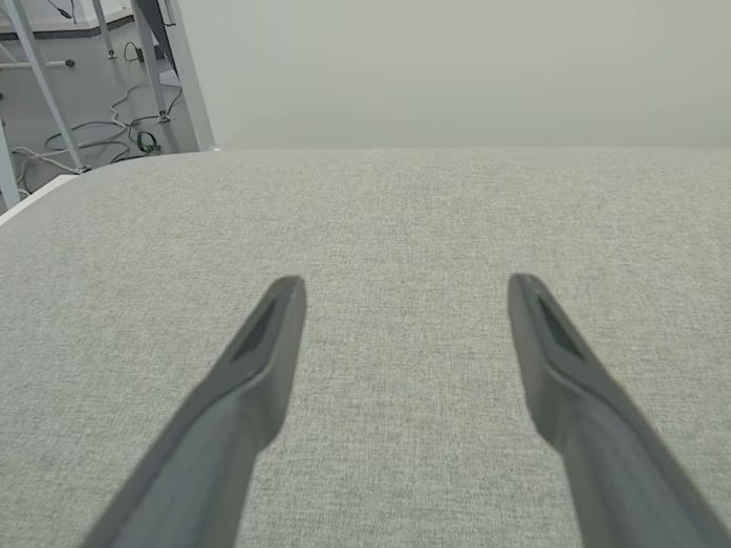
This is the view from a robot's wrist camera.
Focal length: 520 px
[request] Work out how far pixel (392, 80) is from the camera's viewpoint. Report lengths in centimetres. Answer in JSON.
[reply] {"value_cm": 66.2}
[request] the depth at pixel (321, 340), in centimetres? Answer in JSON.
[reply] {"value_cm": 26.2}
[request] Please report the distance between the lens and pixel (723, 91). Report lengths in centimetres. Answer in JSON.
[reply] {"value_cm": 58.0}
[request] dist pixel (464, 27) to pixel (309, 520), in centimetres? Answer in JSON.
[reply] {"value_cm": 58.1}
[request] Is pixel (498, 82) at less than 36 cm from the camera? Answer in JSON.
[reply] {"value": false}
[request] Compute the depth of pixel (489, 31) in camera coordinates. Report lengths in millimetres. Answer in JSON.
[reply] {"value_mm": 598}
